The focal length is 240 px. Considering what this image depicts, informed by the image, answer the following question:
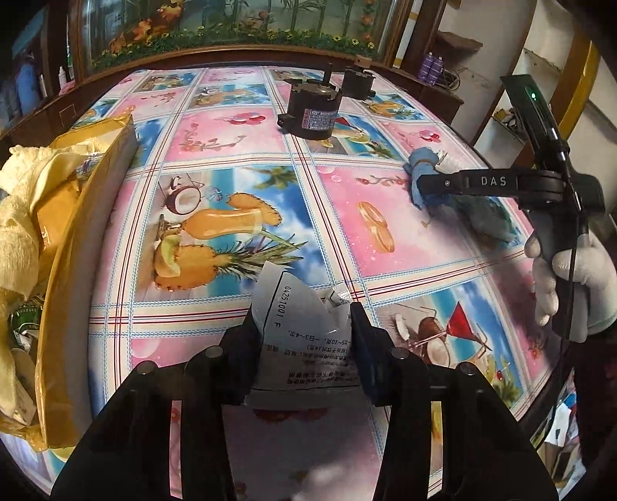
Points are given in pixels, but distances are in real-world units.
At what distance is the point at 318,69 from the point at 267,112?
0.41 meters

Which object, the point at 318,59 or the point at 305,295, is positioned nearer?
the point at 305,295

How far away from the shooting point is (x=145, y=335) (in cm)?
10.8

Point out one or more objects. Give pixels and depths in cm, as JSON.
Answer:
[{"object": "crumpled white printed sachet", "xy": [305, 343], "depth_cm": 9.0}]

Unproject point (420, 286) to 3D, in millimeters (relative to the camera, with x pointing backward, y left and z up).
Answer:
(-161, -85, -26)

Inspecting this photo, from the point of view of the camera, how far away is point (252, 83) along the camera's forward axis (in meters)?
0.37

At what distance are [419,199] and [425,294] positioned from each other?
0.345ft

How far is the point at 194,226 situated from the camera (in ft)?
0.52

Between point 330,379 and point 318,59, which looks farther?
point 318,59

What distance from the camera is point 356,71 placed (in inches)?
14.15

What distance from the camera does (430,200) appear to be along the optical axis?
21.9 cm

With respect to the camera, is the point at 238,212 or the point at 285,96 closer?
the point at 238,212

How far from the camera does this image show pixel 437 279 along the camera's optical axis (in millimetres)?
168

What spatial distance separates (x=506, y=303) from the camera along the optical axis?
0.17m

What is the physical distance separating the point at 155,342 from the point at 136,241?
0.08 meters

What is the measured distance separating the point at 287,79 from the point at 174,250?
448 millimetres

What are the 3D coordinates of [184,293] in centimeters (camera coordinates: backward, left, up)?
(-12.9, 7.3, -2.4)

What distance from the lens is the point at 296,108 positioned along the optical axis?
0.22 meters
